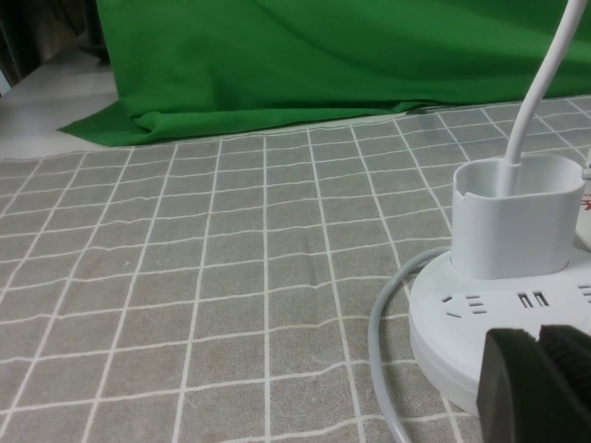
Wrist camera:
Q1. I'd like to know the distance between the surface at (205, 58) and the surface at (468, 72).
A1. 0.334m

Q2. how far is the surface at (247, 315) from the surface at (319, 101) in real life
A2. 0.412m

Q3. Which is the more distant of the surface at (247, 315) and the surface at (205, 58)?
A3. The surface at (205, 58)

